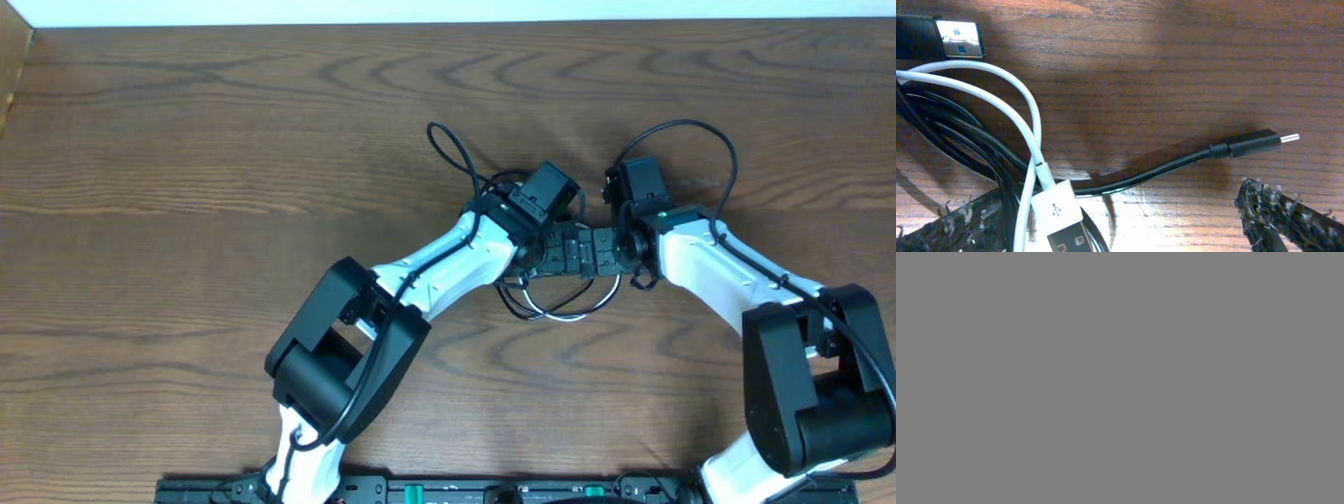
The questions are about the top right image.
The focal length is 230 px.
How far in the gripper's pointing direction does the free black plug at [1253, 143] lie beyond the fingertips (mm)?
9

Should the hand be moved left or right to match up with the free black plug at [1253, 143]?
right

